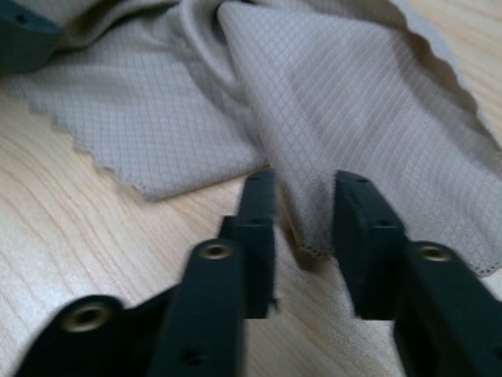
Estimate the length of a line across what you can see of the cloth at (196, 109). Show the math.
Real size ≈ 18.9 cm
Endpoints: (8, 89), (498, 143)
Apparent size = √((498 - 8)² + (143 - 89)²) = 493 px
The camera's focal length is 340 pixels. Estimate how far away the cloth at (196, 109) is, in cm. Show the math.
Distance from the camera = focal length × real size / apparent size = 340 × 18.9 / 493 = 13.0 cm
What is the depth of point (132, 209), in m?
0.119
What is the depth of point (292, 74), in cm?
10.7
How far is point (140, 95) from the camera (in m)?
0.128
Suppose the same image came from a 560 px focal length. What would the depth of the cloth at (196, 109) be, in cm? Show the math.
Distance from the camera = focal length × real size / apparent size = 560 × 18.9 / 493 = 21.5 cm
